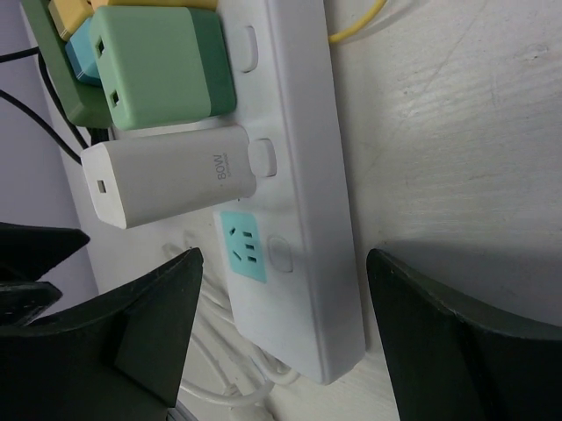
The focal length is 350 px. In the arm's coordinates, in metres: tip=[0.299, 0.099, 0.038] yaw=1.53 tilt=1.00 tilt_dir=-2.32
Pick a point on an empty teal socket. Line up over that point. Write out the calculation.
Empty teal socket: at (244, 250)
Where the gripper would land: (284, 257)
Gap right in the image: about -0.029 m
Gap up in the image: about -0.005 m (as if seen from straight overhead; perspective puts the point's pixel above the landing spot)
Image right, in the arm's axes = (cos(yaw), sin(yaw)) = (cos(1.53), sin(1.53)) = (0.041, 0.999)
Image up, in the arm's axes = (-sin(yaw), cos(yaw)) = (-0.999, 0.041)
Move = gap right * image right + gap up * image up = -0.029 * (0.041, 0.999) + (-0.005) * (-0.999, 0.041) = (0.004, -0.029) m
Target = tip + move = (0.299, 0.099) + (0.004, -0.029) = (0.303, 0.070) m
Length of the move = sqrt(0.004^2 + (-0.029)^2) = 0.029 m
Lined up already (within 0.02 m)? 0.029 >= 0.02, so no
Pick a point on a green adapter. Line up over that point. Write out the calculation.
Green adapter: at (159, 66)
Where the gripper would land: (284, 257)
Gap right in the image: about -0.031 m
Gap up in the image: about 0.077 m
Image right, in the arm's axes = (cos(yaw), sin(yaw)) = (cos(1.53), sin(1.53)) = (0.041, 0.999)
Image up, in the arm's axes = (-sin(yaw), cos(yaw)) = (-0.999, 0.041)
Move = gap right * image right + gap up * image up = -0.031 * (0.041, 0.999) + 0.077 * (-0.999, 0.041) = (-0.078, -0.028) m
Target = tip + move = (0.299, 0.099) + (-0.078, -0.028) = (0.221, 0.071) m
Length of the move = sqrt((-0.078)^2 + (-0.028)^2) = 0.083 m
Lined up already (within 0.02 m)? 0.083 >= 0.02, so no
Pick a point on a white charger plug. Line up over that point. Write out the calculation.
White charger plug: at (168, 184)
Where the gripper would land: (284, 257)
Gap right in the image: about -0.020 m
Gap up in the image: about 0.034 m
Image right, in the arm's axes = (cos(yaw), sin(yaw)) = (cos(1.53), sin(1.53)) = (0.041, 0.999)
Image up, in the arm's axes = (-sin(yaw), cos(yaw)) = (-0.999, 0.041)
Move = gap right * image right + gap up * image up = -0.020 * (0.041, 0.999) + 0.034 * (-0.999, 0.041) = (-0.035, -0.019) m
Target = tip + move = (0.299, 0.099) + (-0.035, -0.019) = (0.264, 0.080) m
Length of the move = sqrt((-0.035)^2 + (-0.019)^2) = 0.040 m
Lined up already (within 0.02 m)? 0.040 >= 0.02, so no
